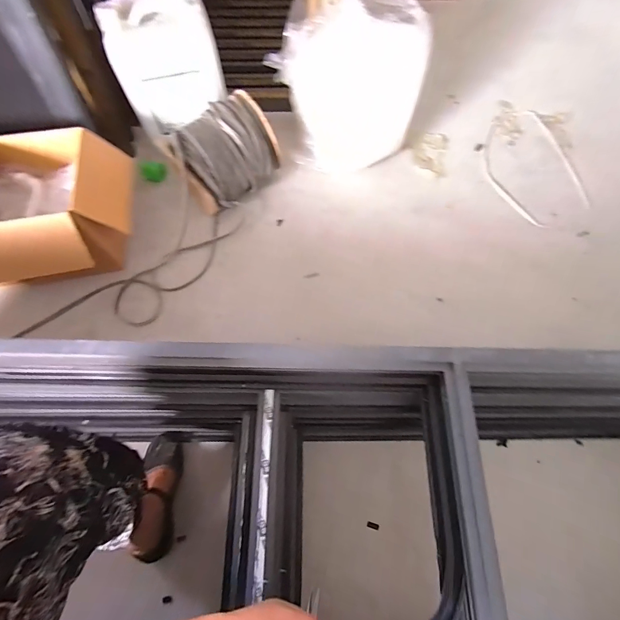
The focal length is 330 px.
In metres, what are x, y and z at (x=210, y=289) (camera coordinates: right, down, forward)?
(-0.305, -0.062, 1.023)

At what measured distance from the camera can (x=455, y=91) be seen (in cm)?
143.1

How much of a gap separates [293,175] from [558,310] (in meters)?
0.965

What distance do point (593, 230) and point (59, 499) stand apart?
5.071 feet

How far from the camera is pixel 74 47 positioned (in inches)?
37.51

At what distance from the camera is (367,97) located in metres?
1.032

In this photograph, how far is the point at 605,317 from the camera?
3.283 ft

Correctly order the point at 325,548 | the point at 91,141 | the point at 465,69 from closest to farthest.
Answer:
the point at 325,548, the point at 91,141, the point at 465,69

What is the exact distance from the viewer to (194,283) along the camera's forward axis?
3.383ft

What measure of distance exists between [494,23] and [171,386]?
2.008m

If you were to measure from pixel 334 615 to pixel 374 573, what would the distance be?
121 mm

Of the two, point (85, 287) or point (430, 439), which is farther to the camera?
point (85, 287)

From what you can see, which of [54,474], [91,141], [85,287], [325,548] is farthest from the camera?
[85,287]

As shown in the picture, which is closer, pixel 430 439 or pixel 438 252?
pixel 430 439

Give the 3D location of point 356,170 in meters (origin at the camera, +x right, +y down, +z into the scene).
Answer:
(0.159, -0.475, 1.137)

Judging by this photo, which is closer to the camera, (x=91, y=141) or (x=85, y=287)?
(x=91, y=141)

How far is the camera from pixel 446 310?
1.017m

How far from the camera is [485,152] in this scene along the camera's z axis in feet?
4.248

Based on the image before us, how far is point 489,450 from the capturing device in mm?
920

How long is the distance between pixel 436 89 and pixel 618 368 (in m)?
1.369

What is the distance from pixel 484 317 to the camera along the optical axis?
102.7 cm

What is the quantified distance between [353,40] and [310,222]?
1.667ft

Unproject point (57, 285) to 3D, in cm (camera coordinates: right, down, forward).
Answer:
(-74.8, -7.2, 98.9)
